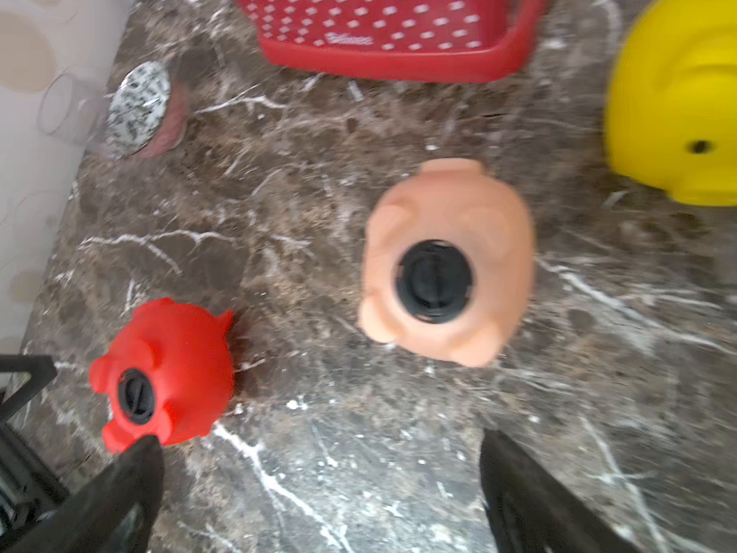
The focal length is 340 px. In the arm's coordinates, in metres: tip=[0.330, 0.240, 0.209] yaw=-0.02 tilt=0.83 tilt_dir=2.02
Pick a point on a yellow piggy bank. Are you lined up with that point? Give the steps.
Yellow piggy bank: pixel (707, 100)
Spot straight below the gripper: (436, 388)
Gap right in the picture ≈ 0.143 m
Gap up in the picture ≈ 0.130 m
Picture right, in the arm's axes = (cos(yaw), sin(yaw)) = (cos(-0.02), sin(-0.02)) = (1.000, -0.020)
Picture up, in the arm's axes = (-sin(yaw), cos(yaw)) = (0.020, 1.000)
Move = gap right × picture right + gap up × picture up = 0.143 × (1.000, -0.020) + 0.130 × (0.020, 1.000) = (0.146, 0.127) m
New position = tip + move = (0.330, 0.240) + (0.146, 0.127) = (0.476, 0.367) m
Length of the move = √(0.146² + 0.127²) = 0.194 m
Lined up (within 0.02 m)? 0.194 ≥ 0.02, so no
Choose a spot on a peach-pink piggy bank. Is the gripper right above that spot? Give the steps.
Peach-pink piggy bank: pixel (447, 265)
Spot straight below the gripper: (436, 388)
Gap right in the picture ≈ 0.026 m
Gap up in the picture ≈ 0.070 m
Picture right, in the arm's axes = (cos(yaw), sin(yaw)) = (cos(-0.02), sin(-0.02)) = (1.000, -0.020)
Picture up, in the arm's axes = (-sin(yaw), cos(yaw)) = (0.020, 1.000)
Move = gap right × picture right + gap up × picture up = 0.026 × (1.000, -0.020) + 0.070 × (0.020, 1.000) = (0.027, 0.069) m
New position = tip + move = (0.330, 0.240) + (0.027, 0.069) = (0.357, 0.309) m
Length of the move = √(0.027² + 0.069²) = 0.074 m
Lined up (within 0.02 m)? 0.074 ≥ 0.02, so no
